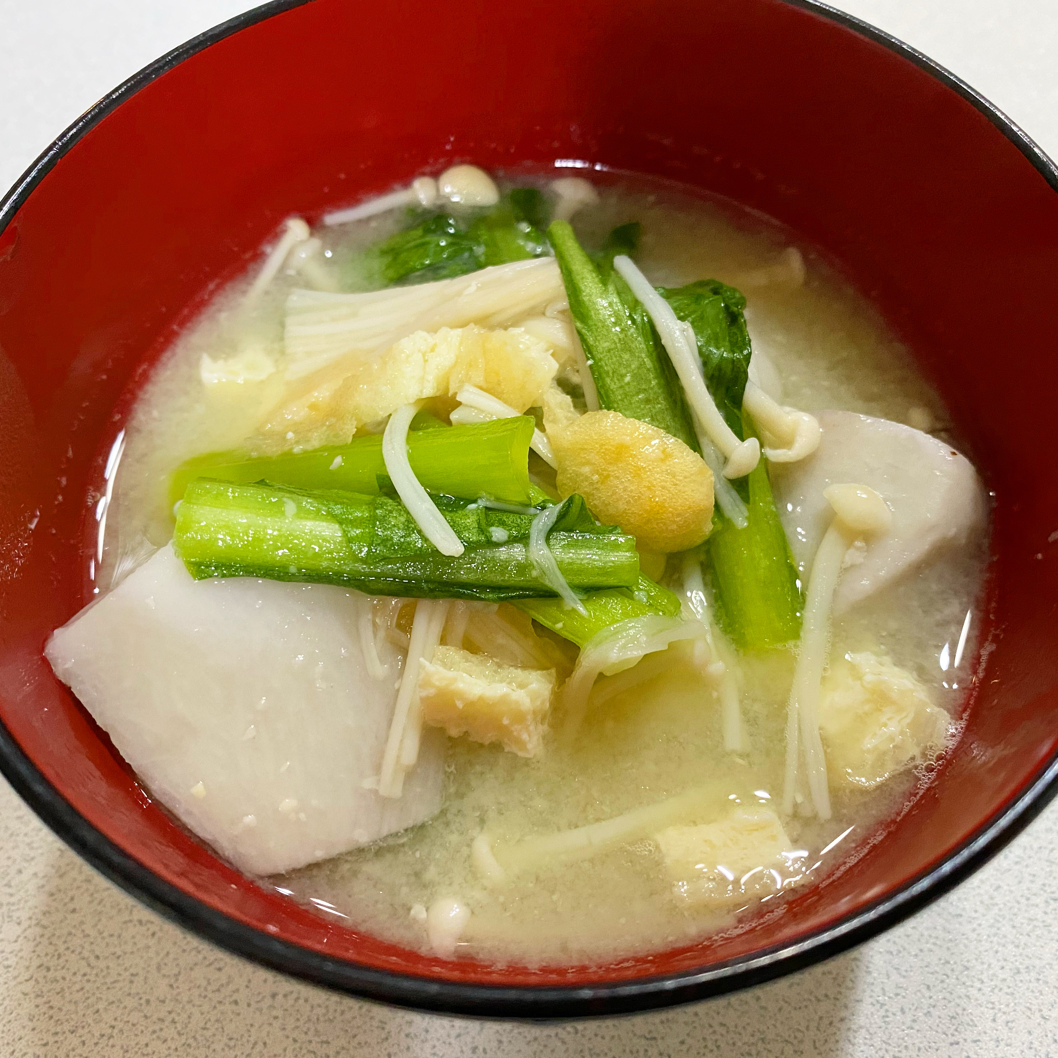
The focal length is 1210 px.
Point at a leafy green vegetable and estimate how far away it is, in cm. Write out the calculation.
Location: (389, 543)
Endpoints: (177, 526), (634, 560)
Size in pixels = √((634 − 177)² + (560 − 526)²) = 458 px
Physical size ≈ 4.5 cm
Distance from the camera = focal length × physical size / size in pixels = 1210 × 4.5 / 458 = 11.9 cm
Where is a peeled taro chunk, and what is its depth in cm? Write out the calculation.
Location: (246, 710)
Endpoints: (91, 605), (415, 823)
Size in pixels = √((415 − 91)² + (823 − 605)²) = 391 px
Physical size ≈ 3.8 cm
Distance from the camera = focal length × physical size / size in pixels = 1210 × 3.8 / 391 = 11.8 cm
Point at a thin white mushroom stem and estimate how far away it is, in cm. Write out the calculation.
Location: (817, 639)
Endpoints: (792, 811), (851, 487)
Size in pixels = √((851 − 792)² + (811 − 487)²) = 329 px
Physical size ≈ 3.5 cm
Distance from the camera = focal length × physical size / size in pixels = 1210 × 3.5 / 329 = 12.9 cm
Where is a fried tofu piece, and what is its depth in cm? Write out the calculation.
Location: (730, 859)
Endpoints: (665, 866), (805, 851)
Size in pixels = √((805 − 665)² + (866 − 851)²) = 141 px
Physical size ≈ 1.4 cm
Distance from the camera = focal length × physical size / size in pixels = 1210 × 1.4 / 141 = 12.0 cm
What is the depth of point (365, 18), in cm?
13.8
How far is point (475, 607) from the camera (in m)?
0.121
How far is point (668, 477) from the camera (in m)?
0.120
